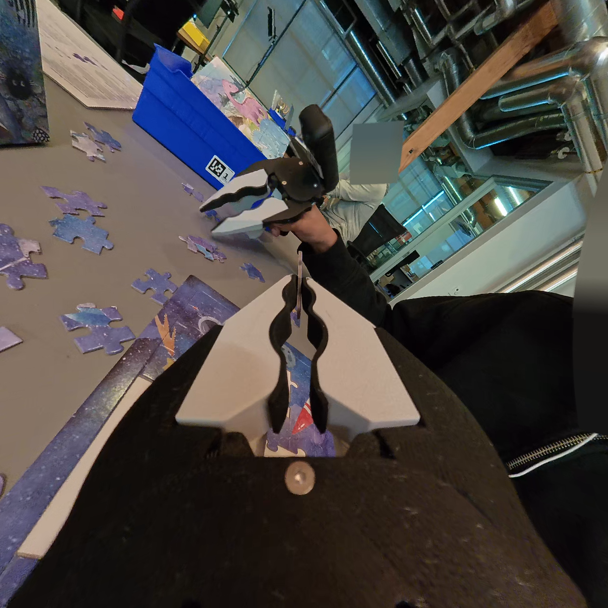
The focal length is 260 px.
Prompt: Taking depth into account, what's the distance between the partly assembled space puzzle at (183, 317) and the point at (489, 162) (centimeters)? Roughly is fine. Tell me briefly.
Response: I'd say 476 centimeters.

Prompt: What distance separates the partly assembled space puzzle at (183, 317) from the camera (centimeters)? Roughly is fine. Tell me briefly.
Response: Looks like 21 centimeters.

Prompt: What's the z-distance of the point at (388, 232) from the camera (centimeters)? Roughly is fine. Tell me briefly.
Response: Maybe 222 centimeters.

